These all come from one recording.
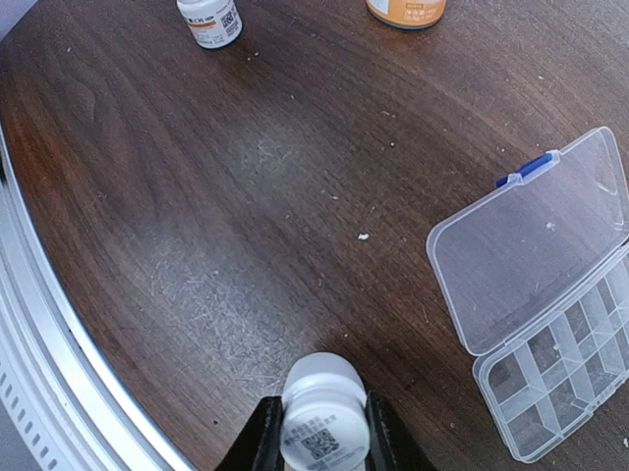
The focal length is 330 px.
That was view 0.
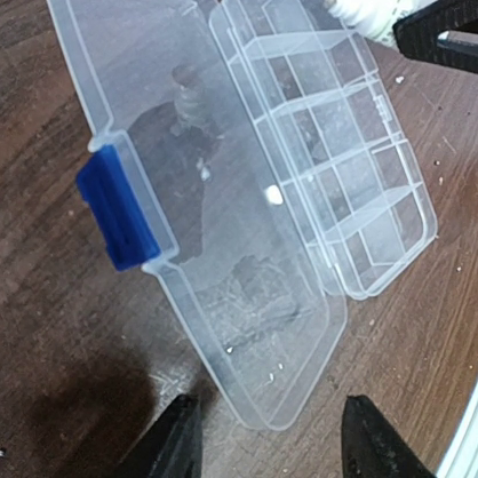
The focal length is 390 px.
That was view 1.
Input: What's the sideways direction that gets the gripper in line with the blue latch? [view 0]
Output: Right
